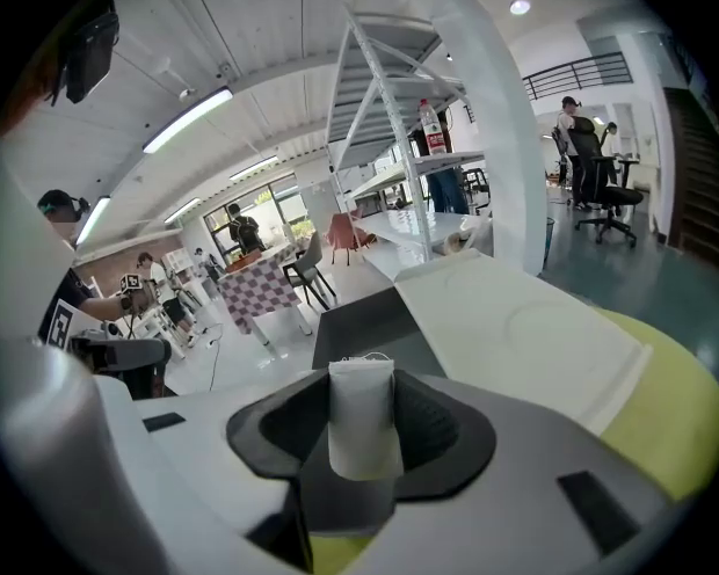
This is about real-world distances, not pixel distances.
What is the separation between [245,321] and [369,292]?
1299mm

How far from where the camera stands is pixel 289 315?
2.022 meters

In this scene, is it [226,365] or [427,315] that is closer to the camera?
[427,315]

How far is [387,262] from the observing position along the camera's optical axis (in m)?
2.088

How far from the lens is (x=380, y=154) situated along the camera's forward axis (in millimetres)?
1947

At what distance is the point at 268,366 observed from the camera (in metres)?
1.338

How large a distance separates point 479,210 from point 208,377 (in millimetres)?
4283

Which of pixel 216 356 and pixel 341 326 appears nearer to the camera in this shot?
pixel 341 326

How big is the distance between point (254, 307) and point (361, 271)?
1564 mm

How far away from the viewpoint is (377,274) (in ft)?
7.616

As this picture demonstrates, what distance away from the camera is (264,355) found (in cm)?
149.4

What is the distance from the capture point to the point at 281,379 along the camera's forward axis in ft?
3.879

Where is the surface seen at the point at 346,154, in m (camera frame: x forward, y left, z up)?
(1.569, 0.139, 1.386)

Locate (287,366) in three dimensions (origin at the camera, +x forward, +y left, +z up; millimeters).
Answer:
(1288, 584, -642)

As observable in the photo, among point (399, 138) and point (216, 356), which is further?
point (216, 356)

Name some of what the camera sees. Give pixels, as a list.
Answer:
- sachet (363, 437)

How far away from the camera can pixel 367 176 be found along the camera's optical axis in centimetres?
528.4

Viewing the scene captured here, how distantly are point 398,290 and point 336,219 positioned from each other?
8.694ft
